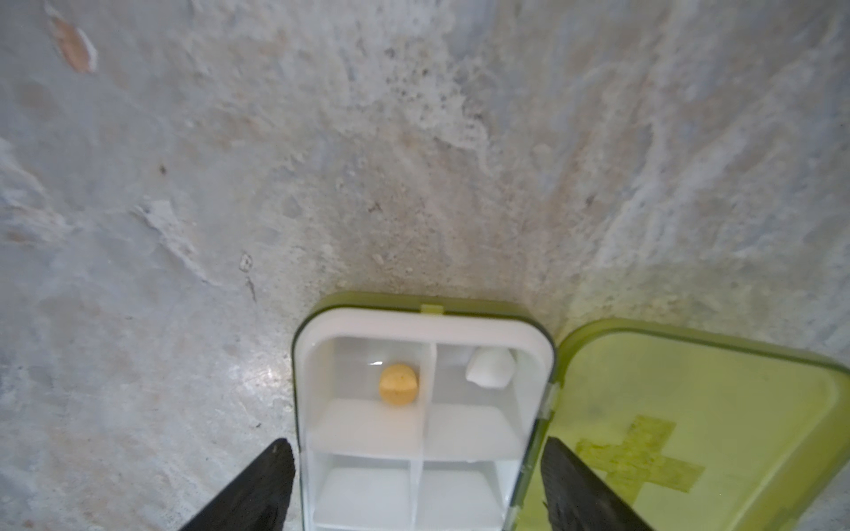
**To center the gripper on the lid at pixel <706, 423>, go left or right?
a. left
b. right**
b

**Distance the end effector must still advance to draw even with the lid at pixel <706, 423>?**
0.9 cm

